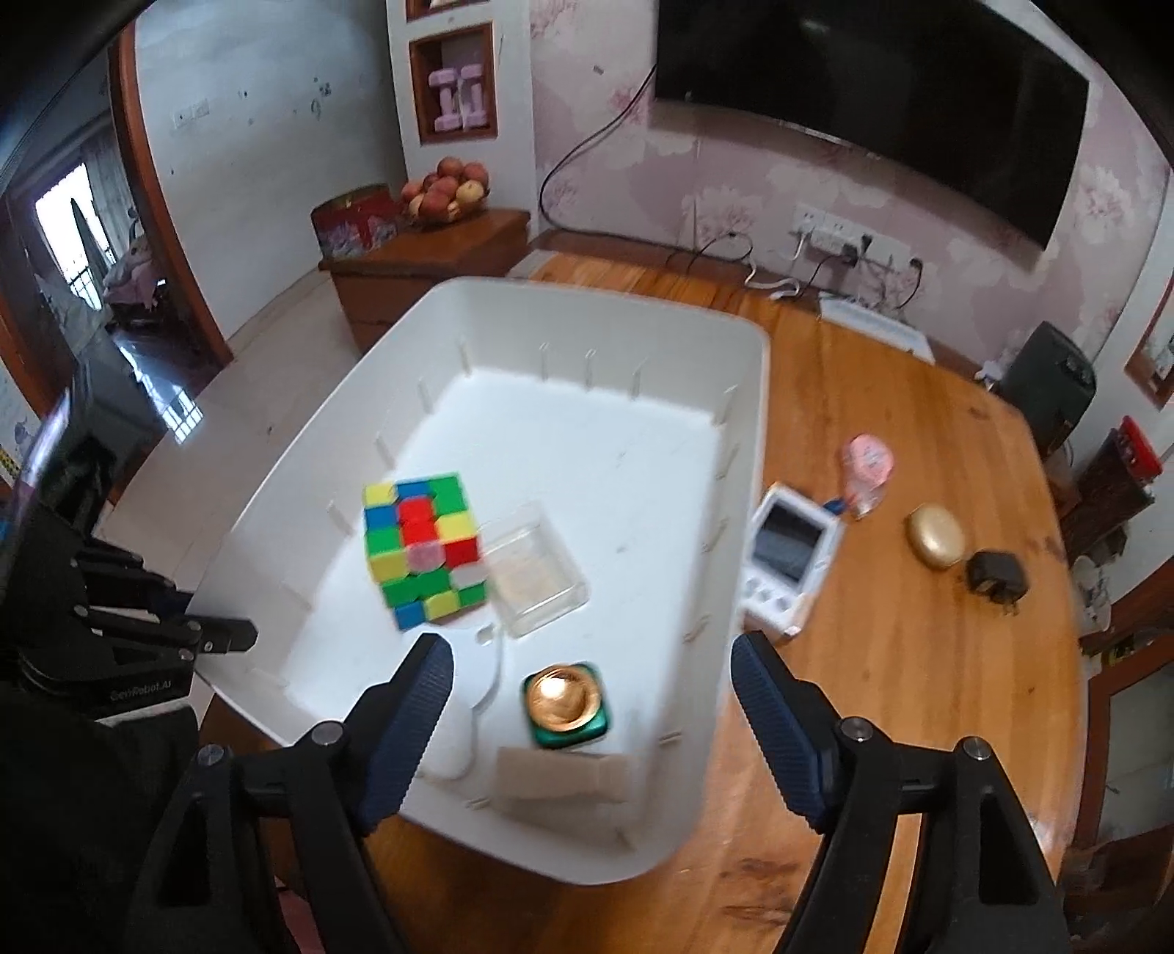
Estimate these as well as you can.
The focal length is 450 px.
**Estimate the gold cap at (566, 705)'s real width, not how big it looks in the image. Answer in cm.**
About 3cm.

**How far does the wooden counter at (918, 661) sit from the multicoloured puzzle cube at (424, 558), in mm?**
About 310mm.

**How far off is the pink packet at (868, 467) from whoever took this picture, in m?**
About 0.30m.

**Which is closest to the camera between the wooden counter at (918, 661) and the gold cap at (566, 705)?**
The gold cap.

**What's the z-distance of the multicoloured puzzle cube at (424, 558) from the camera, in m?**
About 0.21m.

